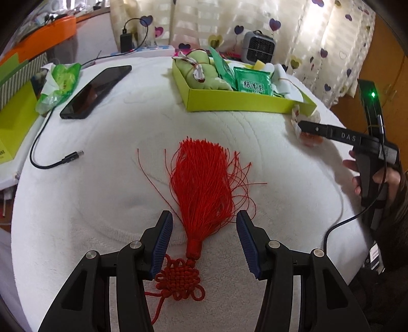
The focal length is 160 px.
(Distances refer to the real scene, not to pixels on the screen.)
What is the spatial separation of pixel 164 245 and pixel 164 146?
105mm

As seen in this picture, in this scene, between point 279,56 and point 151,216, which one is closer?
point 151,216

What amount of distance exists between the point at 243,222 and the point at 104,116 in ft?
0.70

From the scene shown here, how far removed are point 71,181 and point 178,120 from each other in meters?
0.15

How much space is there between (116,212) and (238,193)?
0.11 metres

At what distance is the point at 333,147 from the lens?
0.23 meters

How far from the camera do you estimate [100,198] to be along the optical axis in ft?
0.39

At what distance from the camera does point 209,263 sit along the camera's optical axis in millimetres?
107

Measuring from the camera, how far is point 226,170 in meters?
0.16

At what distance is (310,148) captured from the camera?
21.1cm

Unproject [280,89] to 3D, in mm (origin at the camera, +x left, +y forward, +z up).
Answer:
(-164, 269, 178)

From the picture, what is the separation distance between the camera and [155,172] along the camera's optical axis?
14.3cm

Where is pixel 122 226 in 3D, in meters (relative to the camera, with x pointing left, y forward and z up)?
(0.066, 0.112, -0.043)

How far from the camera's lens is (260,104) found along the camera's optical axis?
21.6cm

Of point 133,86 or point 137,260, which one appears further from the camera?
point 133,86

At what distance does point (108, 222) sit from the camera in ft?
0.36

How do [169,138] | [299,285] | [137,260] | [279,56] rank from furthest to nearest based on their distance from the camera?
[279,56] → [169,138] → [299,285] → [137,260]
